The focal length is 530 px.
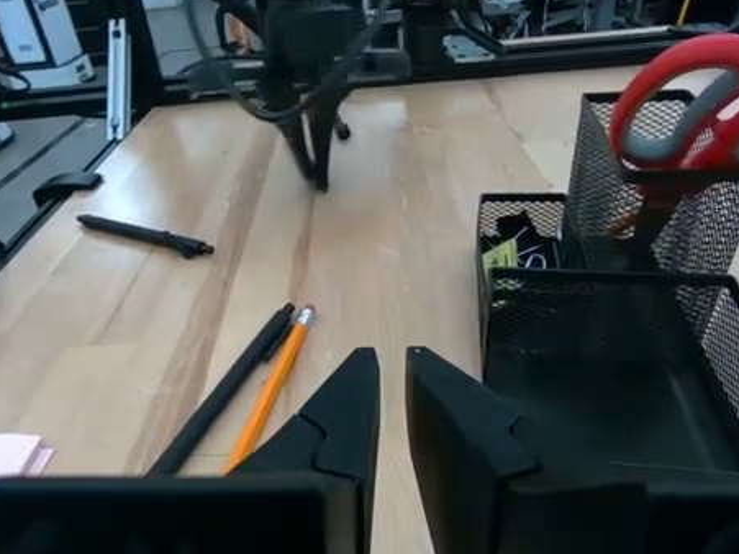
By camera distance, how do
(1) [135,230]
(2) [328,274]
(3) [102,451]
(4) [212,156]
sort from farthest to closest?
(4) [212,156] > (1) [135,230] > (2) [328,274] > (3) [102,451]

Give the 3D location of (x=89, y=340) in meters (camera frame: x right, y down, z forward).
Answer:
(-0.167, 0.038, 0.303)

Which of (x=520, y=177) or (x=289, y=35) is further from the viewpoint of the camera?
(x=520, y=177)

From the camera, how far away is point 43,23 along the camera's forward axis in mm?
3197

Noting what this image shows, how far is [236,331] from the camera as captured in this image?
11.89 inches

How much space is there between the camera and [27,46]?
324.5 cm

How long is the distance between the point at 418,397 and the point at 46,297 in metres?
0.34

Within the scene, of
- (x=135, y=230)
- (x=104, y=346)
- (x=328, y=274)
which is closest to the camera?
(x=104, y=346)

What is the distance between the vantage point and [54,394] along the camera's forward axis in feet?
0.88

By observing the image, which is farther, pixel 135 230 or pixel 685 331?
pixel 135 230

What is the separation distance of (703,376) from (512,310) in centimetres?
9.2

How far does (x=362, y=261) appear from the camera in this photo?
0.35 metres

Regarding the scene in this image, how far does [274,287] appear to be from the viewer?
336mm

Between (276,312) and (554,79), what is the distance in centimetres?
50.2

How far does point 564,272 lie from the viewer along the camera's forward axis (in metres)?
0.24

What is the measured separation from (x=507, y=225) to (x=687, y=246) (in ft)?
0.35

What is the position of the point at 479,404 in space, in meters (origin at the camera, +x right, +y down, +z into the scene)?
(0.016, 0.018, 0.077)

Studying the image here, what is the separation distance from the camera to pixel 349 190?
1.437ft

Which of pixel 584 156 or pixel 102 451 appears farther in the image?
pixel 584 156

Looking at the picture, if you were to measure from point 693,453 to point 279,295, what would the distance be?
0.23 metres

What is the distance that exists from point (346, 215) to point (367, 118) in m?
0.21

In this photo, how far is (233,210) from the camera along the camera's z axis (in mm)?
424

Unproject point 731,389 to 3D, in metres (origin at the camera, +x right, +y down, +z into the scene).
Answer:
(0.155, 0.048, 0.235)
